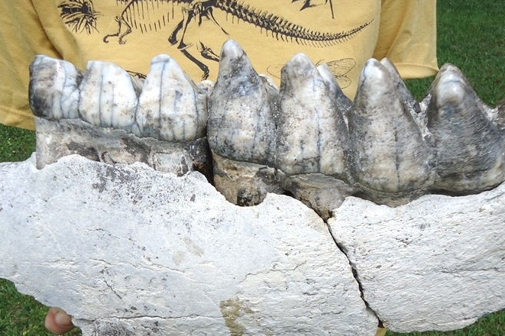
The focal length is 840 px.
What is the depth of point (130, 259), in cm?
51.0
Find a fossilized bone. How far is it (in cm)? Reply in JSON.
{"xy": [271, 244], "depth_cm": 49.5}
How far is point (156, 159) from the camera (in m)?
0.508
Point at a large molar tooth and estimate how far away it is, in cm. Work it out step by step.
Pixel: (241, 130)
Opposite edges: (234, 41), (247, 205)
Size in the image = √((247 − 234)² + (205 − 41)²) = 165 px
Real size ≈ 9.4 cm
Depth = focal length × real size ÷ size in the image = 840 × 9.4 ÷ 165 = 47.9 cm
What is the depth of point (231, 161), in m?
0.495
